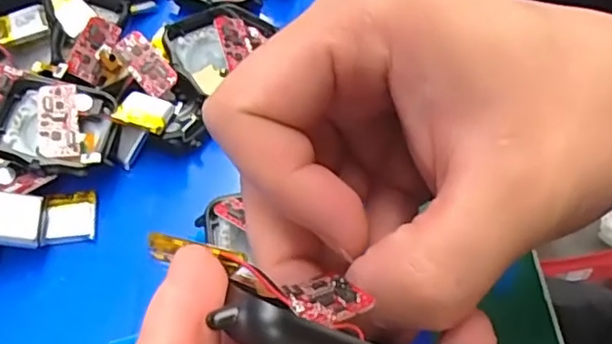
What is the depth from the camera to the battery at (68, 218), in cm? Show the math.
Edges: (42, 220), (96, 220)
Actual span parallel to the image plane ≈ 2.1 cm
Span in pixels = 96 - 42 = 54 px
Focal length ≈ 600 px
Depth = focal length * actual span / span in pixels = 600 * 2.1 / 54 = 23.3 cm
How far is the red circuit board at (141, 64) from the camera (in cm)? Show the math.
Edges: (122, 37), (169, 92)
Actual span parallel to the image plane ≈ 3.1 cm
Span in pixels = sqrt((169 - 122)^2 + (92 - 37)^2) = 72 px
Depth = focal length * actual span / span in pixels = 600 * 3.1 / 72 = 25.8 cm
